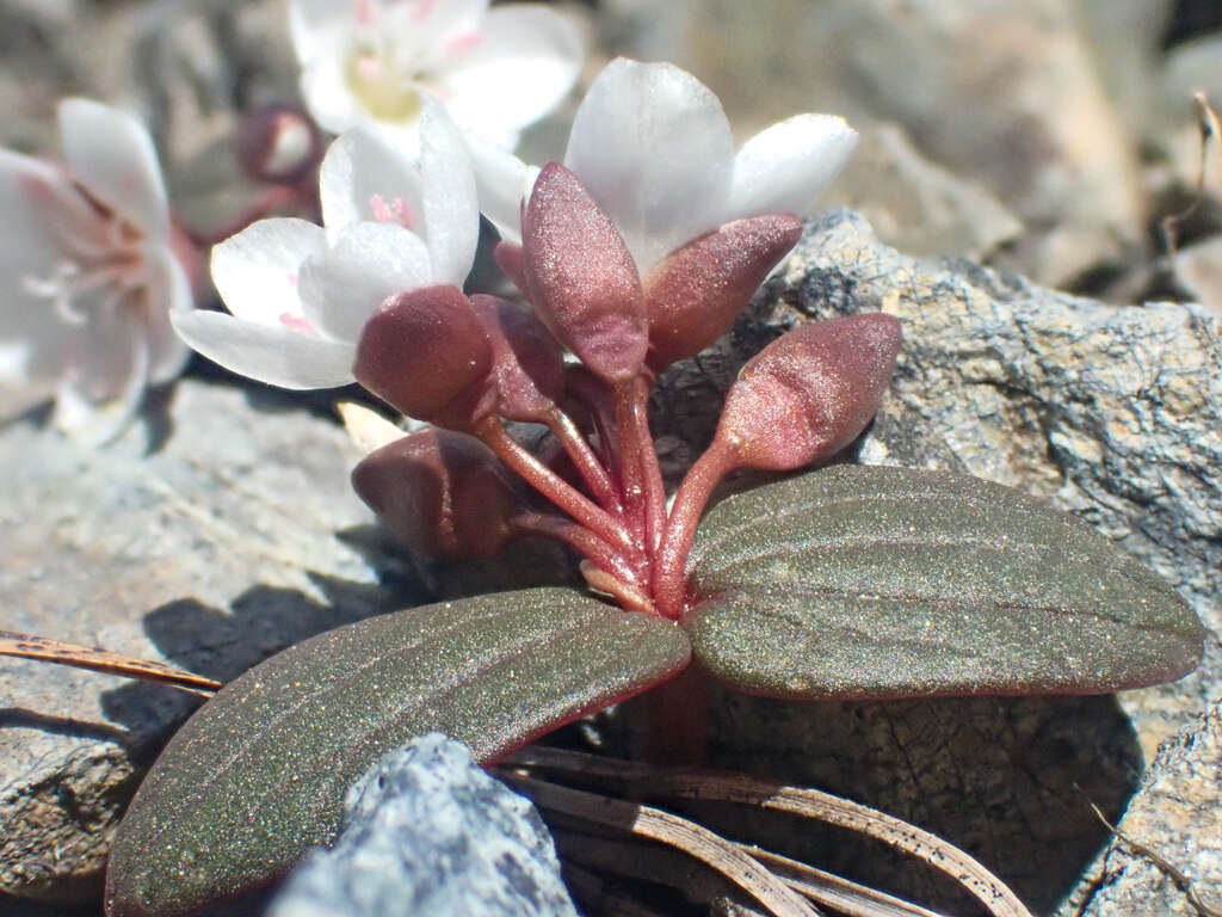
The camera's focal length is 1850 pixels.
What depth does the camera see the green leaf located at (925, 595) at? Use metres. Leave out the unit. 0.060
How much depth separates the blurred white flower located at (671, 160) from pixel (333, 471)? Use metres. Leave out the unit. 0.022
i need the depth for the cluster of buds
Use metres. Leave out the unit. 0.067
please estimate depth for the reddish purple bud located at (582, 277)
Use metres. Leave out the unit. 0.062
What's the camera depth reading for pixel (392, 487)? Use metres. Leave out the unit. 0.067
